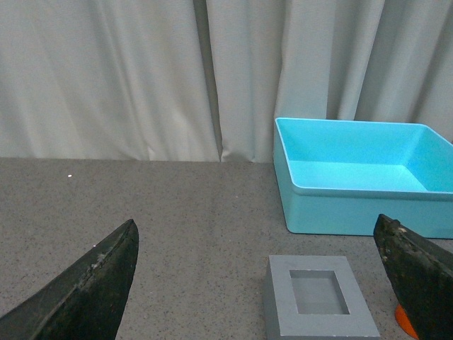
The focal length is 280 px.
- The box at pixel (354, 202): nearer than 200 mm to the end effector's fingertips?
= nope
- Forward distance along the gripper's pointing direction, fingertips to the square-recess cube at pixel (318, 304) (mm)? A rough figure will do. Number only.
= 103
- In the wrist camera, up or down from the end effector centerline, how far is the square-recess cube at pixel (318, 304) (mm)? A rough figure will do.
= down 192
- Which way is the square-recess cube at pixel (318, 304), left or right of the gripper jaws?
= right
